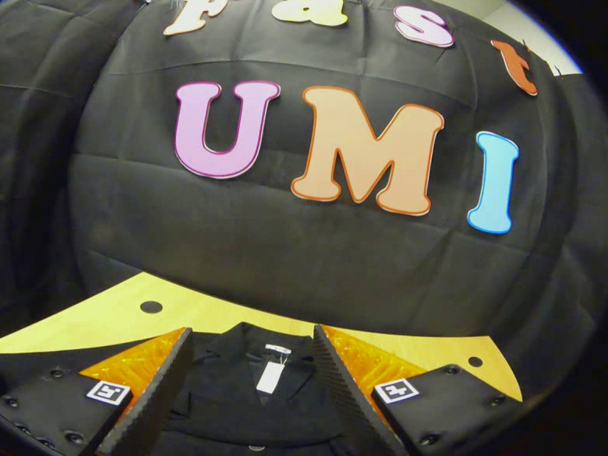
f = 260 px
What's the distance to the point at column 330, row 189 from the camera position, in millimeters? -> 589
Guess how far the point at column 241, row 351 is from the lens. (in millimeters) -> 432
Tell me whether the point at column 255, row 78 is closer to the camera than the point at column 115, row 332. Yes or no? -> No.
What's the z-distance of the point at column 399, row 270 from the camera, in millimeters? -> 612
